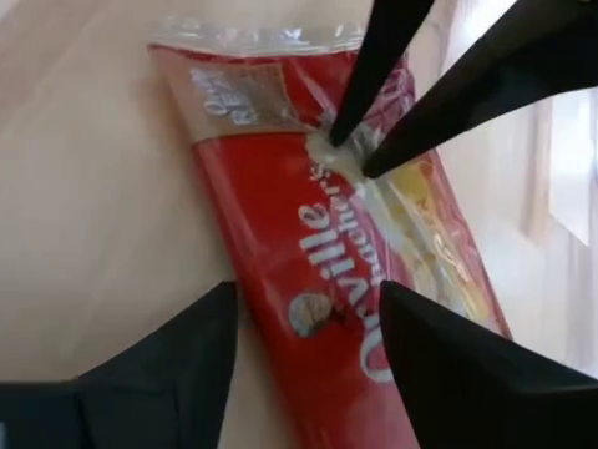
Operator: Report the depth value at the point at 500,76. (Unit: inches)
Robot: From the lens, the point at 500,76 is about 4.2 inches away.
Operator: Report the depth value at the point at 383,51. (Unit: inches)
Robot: From the lens, the point at 383,51 is about 4.5 inches away.
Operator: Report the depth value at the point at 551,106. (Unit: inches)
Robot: From the lens, the point at 551,106 is about 10.1 inches away.
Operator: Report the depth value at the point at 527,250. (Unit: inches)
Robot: From the lens, the point at 527,250 is about 8.0 inches away.
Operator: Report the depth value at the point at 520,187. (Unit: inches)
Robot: From the lens, the point at 520,187 is about 8.3 inches away.
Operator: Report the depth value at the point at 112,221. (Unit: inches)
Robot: From the lens, the point at 112,221 is about 3.8 inches away.
